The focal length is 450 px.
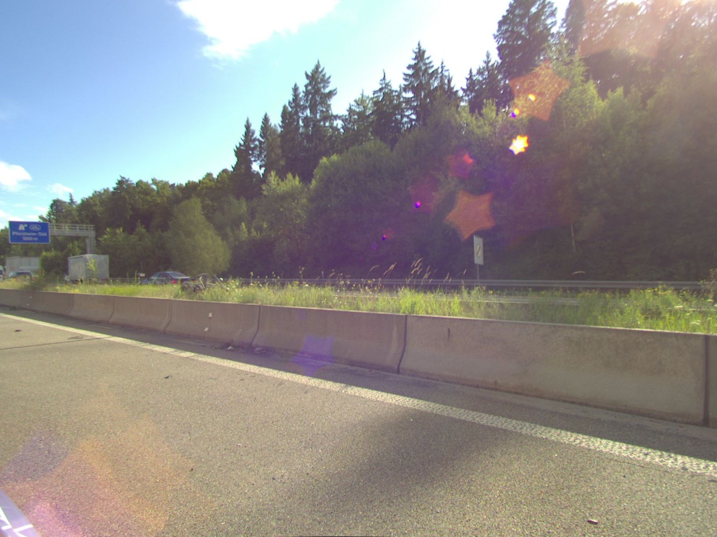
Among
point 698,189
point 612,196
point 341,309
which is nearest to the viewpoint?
point 341,309

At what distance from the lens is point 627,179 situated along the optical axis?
2296 centimetres

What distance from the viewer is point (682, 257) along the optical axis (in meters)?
23.6

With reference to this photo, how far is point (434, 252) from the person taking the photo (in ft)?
99.3

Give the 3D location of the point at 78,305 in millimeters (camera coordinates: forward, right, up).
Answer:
(15149, -9714, -1263)

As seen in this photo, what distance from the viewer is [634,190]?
75.4 ft

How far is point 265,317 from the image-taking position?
28.6ft

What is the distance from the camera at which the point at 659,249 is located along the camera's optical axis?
75.4 feet

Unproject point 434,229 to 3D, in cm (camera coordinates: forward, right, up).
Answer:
(3091, 521, 261)

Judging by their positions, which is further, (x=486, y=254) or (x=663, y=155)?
(x=486, y=254)

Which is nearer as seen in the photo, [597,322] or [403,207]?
[597,322]

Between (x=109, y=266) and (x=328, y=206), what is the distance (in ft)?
81.1

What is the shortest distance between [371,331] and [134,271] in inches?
2440

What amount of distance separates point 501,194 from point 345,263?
1419 centimetres

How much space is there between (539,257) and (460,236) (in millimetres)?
6468

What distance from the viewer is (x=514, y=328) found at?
565 cm

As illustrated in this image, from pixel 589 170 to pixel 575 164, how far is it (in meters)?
0.80

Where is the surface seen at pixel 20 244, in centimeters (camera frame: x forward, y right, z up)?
(5993, -4665, 322)

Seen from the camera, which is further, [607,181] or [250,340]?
[607,181]

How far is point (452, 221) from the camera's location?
3212 centimetres

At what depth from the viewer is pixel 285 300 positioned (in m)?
8.94

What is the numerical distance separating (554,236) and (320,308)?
23.9 meters

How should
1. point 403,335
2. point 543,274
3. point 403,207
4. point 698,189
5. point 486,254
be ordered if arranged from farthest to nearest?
point 403,207 → point 486,254 → point 543,274 → point 698,189 → point 403,335
